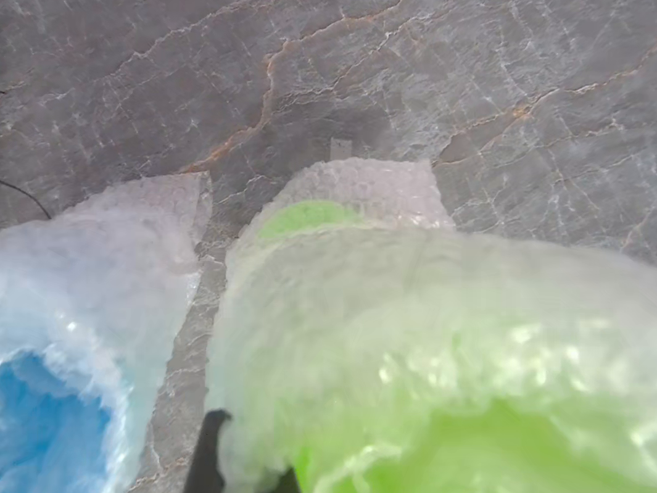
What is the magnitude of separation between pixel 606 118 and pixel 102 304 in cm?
32.4

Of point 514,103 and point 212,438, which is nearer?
point 212,438

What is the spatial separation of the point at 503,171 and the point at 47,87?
320 millimetres

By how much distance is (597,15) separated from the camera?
11.99 inches

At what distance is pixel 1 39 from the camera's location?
0.805 ft

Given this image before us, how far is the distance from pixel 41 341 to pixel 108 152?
18.8 cm

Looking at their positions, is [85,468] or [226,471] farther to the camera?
[85,468]

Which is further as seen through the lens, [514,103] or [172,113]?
[514,103]

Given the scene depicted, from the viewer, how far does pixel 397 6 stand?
11.24 inches

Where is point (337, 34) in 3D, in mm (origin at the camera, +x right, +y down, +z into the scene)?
(5, -136, 281)

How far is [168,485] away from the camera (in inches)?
11.45

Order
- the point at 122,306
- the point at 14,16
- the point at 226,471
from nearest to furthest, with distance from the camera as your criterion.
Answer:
the point at 226,471, the point at 122,306, the point at 14,16

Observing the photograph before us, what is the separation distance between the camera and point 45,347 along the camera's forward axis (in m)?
0.114

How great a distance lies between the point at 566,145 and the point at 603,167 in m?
0.026

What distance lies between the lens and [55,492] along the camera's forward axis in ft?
0.404

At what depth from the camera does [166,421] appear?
0.939 ft

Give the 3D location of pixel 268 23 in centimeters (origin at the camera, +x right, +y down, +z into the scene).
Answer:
(-4.1, -14.5, 27.4)

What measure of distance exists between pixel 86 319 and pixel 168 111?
0.199 m

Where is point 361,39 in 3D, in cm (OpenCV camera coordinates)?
(2.1, -13.3, 28.4)

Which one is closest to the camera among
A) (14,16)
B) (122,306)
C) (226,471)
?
(226,471)

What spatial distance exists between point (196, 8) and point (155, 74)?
2.07 inches

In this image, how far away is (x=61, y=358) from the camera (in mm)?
114

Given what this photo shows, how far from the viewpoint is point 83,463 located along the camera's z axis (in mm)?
124
